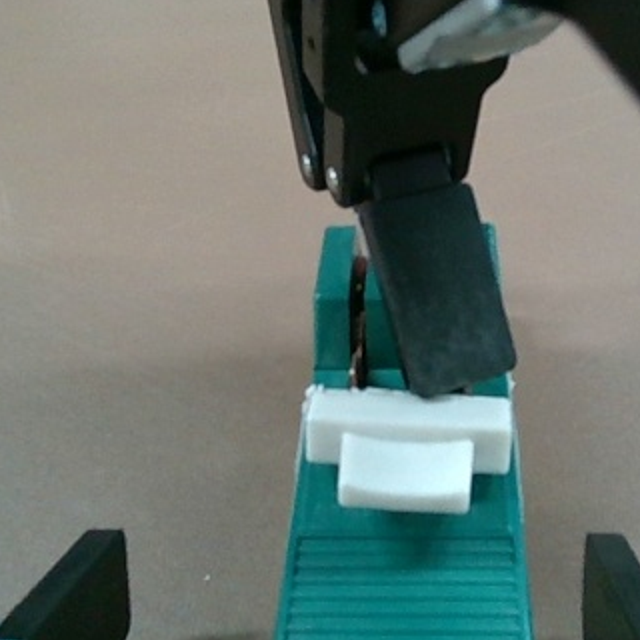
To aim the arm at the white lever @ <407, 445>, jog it 11 millimetres right and 35 millimetres up.
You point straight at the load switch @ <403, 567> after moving 10 millimetres right and 16 millimetres up.
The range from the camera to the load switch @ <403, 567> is 134 millimetres.
